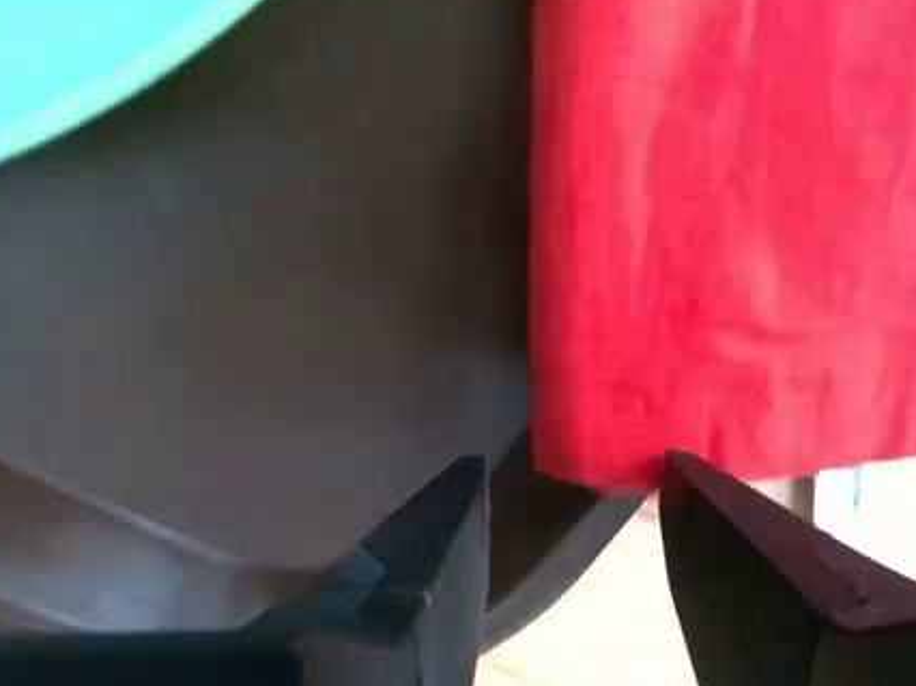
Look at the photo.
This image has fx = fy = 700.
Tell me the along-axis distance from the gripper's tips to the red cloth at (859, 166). I'd say 3.4 cm.
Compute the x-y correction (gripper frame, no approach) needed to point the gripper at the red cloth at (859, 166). The gripper should go 5.4 cm right and 4.5 cm up.
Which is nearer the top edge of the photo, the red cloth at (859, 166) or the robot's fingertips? The red cloth at (859, 166) is closer to the top edge than the robot's fingertips.
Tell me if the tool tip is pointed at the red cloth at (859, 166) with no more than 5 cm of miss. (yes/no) No.
